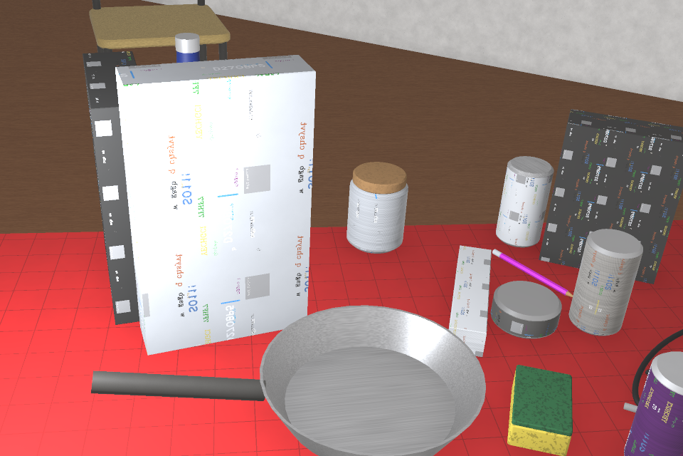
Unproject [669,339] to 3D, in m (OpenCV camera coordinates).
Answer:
(0.409, 0.139, 0.972)

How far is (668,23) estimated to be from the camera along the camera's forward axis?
3.533 metres

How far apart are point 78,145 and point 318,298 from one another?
84.25 inches

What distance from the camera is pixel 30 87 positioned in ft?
11.112

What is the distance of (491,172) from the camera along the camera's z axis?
2.877 meters

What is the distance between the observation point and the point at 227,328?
0.926 meters

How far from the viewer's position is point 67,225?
2395mm

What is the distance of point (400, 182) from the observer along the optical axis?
1.078m

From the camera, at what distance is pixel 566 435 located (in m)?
0.784

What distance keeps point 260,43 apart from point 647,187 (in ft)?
10.856

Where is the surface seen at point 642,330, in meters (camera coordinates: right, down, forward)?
(0.384, 0.130, 0.996)

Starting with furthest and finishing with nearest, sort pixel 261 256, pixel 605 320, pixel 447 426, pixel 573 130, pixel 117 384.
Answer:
pixel 573 130 → pixel 605 320 → pixel 261 256 → pixel 447 426 → pixel 117 384

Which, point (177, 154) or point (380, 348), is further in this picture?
point (380, 348)

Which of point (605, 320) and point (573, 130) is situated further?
point (573, 130)

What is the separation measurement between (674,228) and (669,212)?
0.221 m

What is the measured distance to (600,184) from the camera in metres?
1.049

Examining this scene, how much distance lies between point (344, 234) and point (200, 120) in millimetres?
424
